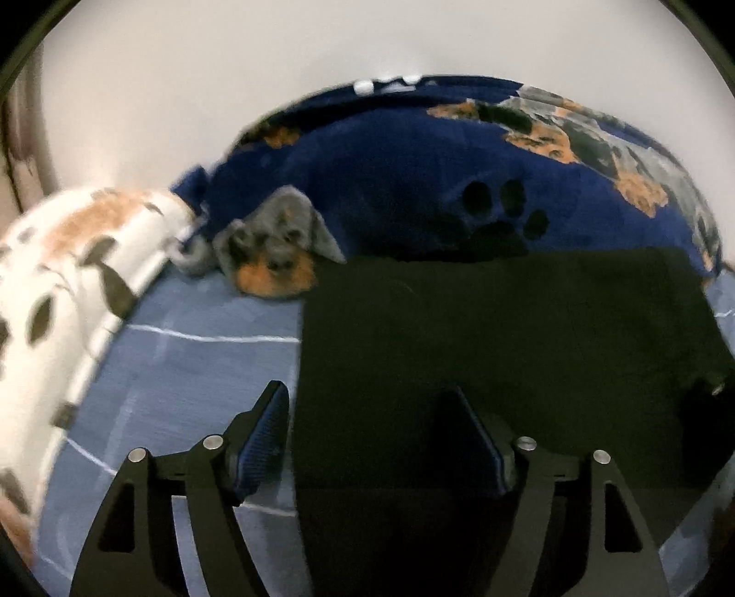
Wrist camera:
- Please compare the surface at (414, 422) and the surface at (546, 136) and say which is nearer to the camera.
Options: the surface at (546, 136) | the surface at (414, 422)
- the surface at (414, 422)
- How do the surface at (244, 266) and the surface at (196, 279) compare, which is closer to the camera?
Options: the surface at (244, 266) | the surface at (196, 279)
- the surface at (244, 266)
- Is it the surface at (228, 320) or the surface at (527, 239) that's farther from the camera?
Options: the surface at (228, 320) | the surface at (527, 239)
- the surface at (228, 320)
